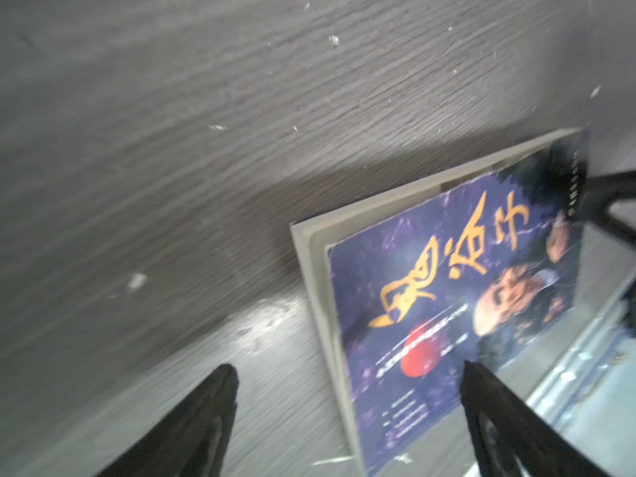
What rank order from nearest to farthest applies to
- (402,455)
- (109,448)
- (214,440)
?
(214,440)
(109,448)
(402,455)

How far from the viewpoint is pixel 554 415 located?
9.94 inches

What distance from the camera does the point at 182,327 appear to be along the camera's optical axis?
0.384 ft

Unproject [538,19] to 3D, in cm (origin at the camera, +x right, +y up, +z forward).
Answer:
(14.0, 13.0, 14.9)

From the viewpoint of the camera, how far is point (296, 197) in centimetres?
12.1

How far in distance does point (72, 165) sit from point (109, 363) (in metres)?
0.067

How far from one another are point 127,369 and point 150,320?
1.9 centimetres

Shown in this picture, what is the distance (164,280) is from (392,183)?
0.362ft

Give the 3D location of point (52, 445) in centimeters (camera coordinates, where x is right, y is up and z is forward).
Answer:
(-9.4, -6.9, 11.1)

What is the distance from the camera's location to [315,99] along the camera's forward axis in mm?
115

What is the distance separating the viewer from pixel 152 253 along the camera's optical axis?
0.108m

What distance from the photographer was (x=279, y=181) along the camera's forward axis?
0.117 m

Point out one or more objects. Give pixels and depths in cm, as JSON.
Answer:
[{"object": "blurred portrait book", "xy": [452, 289], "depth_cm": 13.7}]

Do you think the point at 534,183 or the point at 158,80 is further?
the point at 534,183

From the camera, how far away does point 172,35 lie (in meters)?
0.095

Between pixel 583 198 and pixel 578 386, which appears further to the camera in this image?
pixel 578 386

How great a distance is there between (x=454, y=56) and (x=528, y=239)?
11.3 centimetres

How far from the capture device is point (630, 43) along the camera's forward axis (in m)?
0.188
